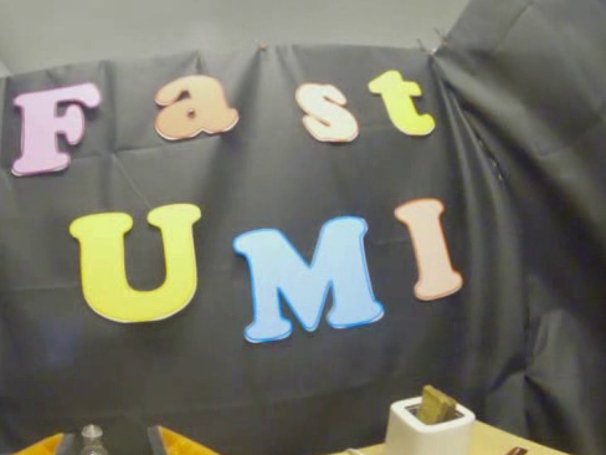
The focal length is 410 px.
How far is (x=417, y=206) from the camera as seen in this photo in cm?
118.9

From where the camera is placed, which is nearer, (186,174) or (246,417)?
(246,417)

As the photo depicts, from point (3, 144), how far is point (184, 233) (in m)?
0.70

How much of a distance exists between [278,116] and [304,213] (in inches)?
14.13

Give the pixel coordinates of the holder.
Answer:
(427, 446)

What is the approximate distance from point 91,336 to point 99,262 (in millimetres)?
224

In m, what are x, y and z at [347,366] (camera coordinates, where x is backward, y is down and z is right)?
(-1.025, 0.406, 0.148)

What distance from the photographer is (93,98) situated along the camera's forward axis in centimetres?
109.6

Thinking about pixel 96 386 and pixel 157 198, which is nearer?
pixel 96 386

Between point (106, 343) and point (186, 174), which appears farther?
point (186, 174)

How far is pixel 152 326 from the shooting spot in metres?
0.92

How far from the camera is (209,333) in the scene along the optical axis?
951 mm

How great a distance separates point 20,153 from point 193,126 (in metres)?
0.56

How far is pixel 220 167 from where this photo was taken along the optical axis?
110.1 centimetres

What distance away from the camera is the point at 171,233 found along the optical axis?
1.00 m

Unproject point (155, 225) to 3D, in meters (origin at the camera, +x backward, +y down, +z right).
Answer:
(-0.995, -0.006, -0.387)

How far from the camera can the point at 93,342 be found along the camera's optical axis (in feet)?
2.83

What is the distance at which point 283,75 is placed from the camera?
1.27 metres
